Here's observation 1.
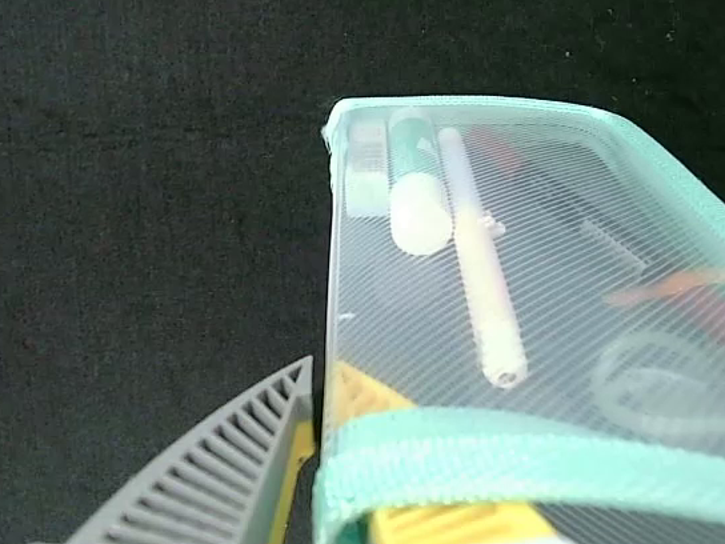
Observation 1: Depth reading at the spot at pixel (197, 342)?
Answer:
28.6 centimetres
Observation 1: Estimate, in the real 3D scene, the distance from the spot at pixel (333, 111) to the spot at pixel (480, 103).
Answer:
6.7 centimetres
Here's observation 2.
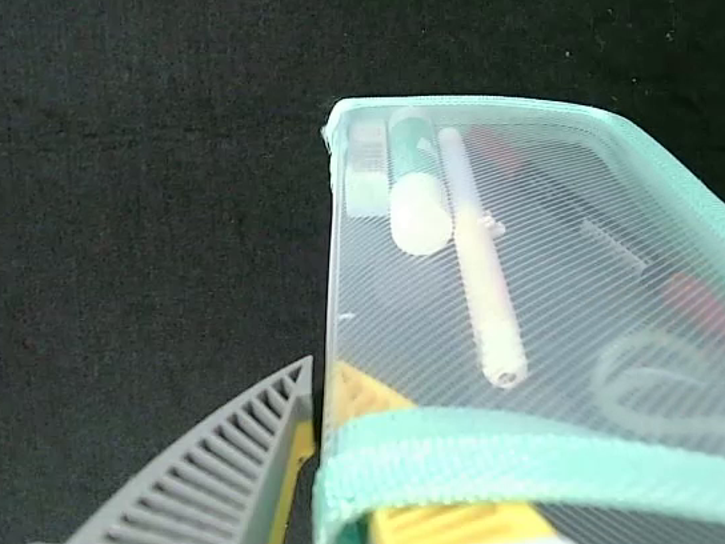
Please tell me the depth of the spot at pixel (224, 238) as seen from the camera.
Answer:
28.6 centimetres
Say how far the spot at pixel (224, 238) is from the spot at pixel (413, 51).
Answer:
12.3 centimetres
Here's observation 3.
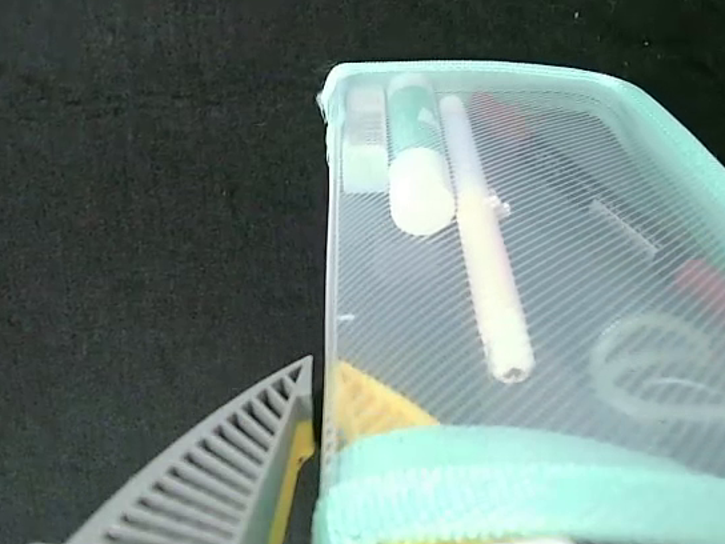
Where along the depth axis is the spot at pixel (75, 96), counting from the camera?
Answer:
27.7 centimetres
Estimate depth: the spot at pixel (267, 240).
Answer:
27.1 centimetres
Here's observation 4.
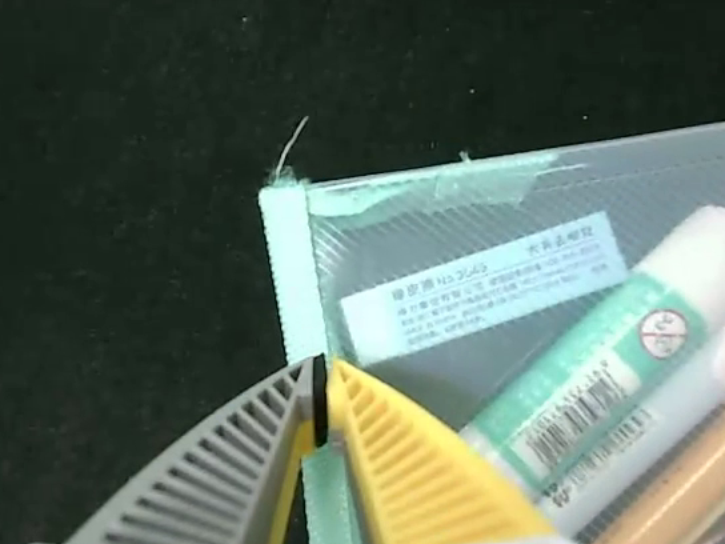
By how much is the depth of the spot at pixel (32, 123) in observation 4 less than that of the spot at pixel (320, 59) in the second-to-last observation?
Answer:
8.9 centimetres
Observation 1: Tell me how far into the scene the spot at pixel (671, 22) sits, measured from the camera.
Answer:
26.6 centimetres
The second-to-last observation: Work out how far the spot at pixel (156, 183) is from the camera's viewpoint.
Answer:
27.4 centimetres
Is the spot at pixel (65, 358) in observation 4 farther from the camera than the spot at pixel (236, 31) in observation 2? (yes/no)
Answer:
no
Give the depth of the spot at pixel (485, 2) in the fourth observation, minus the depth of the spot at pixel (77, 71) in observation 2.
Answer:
-13.3 centimetres
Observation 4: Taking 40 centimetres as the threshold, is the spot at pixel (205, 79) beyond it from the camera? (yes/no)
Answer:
no
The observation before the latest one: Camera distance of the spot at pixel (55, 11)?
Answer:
27.7 centimetres
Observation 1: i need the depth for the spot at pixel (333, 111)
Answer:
28.1 centimetres
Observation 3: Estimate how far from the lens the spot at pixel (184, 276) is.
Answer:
27.5 centimetres
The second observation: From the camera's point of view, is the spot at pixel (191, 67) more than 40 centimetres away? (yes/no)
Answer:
no
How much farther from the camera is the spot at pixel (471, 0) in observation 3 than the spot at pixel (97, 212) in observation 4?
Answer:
9.1 centimetres
